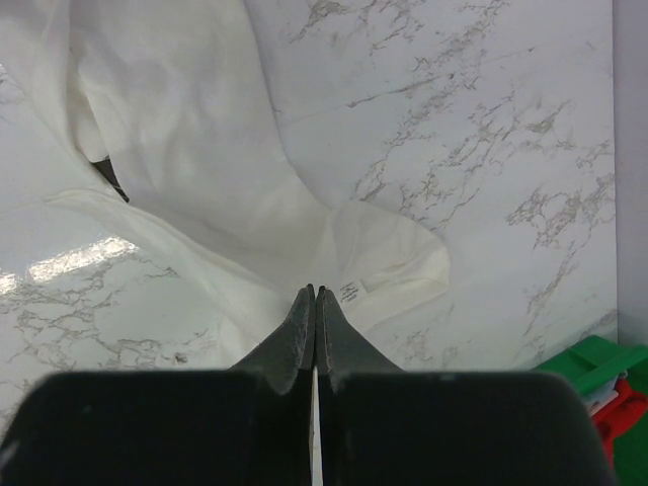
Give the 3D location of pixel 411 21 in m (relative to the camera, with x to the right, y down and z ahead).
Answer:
(0.072, -0.180, 0.319)

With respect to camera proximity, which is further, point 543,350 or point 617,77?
point 543,350

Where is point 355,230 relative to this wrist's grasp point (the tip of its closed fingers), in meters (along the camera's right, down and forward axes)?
(0.031, -0.032, 0.191)

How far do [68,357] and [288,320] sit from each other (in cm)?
29.5

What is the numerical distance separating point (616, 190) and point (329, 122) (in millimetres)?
331

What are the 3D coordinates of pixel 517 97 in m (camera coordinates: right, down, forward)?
(0.180, -0.135, 0.362)

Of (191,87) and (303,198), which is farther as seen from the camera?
(303,198)

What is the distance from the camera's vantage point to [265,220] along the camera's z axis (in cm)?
31.6

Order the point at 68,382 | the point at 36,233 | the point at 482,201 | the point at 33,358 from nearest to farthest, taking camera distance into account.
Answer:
the point at 68,382, the point at 36,233, the point at 33,358, the point at 482,201

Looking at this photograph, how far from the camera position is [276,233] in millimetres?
321

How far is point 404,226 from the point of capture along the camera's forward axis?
1.146 feet

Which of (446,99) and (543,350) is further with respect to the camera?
(543,350)

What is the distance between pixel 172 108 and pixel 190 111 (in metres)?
0.013

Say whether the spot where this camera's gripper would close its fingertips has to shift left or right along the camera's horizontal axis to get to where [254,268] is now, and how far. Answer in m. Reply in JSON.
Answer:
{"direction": "left", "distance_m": 0.052}

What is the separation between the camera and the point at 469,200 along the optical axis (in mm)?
378

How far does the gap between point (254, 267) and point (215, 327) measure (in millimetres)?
73

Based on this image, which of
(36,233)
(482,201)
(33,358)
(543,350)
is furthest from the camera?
(543,350)

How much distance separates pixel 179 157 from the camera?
29.8 centimetres

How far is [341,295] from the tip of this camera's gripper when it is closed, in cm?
20.2

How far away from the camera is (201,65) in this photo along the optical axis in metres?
0.287

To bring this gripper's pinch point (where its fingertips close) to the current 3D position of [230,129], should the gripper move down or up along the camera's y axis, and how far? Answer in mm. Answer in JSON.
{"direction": "up", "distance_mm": 109}

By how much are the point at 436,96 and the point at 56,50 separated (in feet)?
0.946

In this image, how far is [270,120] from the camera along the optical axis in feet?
1.019

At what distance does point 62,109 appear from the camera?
25.7 centimetres

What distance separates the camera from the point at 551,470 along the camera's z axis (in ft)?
0.097

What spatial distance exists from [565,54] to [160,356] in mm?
456

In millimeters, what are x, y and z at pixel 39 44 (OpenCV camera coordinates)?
(-186, -132, 259)
